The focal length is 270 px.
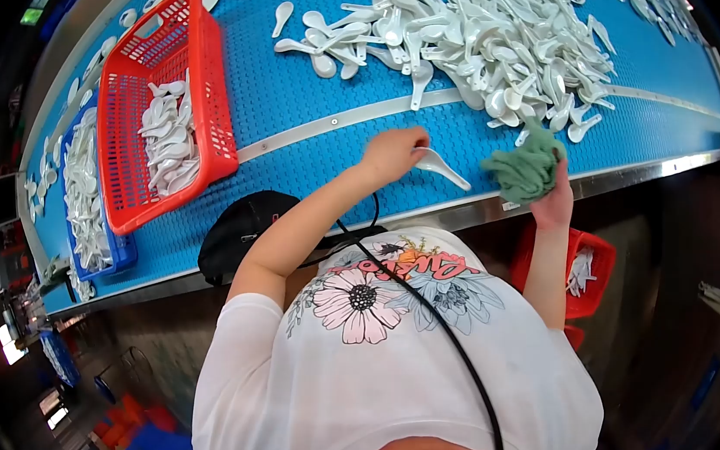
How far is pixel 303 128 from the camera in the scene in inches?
19.74

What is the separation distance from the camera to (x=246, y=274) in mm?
323

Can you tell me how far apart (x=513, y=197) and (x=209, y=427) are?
48.5cm

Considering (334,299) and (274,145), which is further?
(274,145)

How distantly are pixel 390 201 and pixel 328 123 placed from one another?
0.641 feet

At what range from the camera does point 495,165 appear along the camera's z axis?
0.394 metres

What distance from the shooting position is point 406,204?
505 millimetres

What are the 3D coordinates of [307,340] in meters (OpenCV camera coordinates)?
(-0.045, 0.098, 0.209)

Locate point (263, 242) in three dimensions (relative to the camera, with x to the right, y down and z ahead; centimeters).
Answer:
(-12.8, 2.2, 33.8)

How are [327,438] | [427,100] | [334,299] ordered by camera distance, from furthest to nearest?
[427,100] → [334,299] → [327,438]

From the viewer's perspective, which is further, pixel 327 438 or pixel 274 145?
pixel 274 145

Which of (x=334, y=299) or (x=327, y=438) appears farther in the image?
(x=334, y=299)

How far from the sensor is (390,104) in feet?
1.545

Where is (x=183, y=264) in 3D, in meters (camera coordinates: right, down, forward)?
(-0.466, 0.096, 0.585)

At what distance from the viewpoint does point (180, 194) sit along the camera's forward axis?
36.8 cm

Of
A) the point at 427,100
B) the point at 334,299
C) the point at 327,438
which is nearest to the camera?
the point at 327,438

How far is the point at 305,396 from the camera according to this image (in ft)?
0.533

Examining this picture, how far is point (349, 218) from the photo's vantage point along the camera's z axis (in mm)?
520

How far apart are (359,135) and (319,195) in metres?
0.198

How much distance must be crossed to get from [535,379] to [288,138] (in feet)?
1.797

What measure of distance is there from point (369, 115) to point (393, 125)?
5.0cm

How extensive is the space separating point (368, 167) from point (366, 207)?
0.489 ft

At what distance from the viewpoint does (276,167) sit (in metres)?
0.522
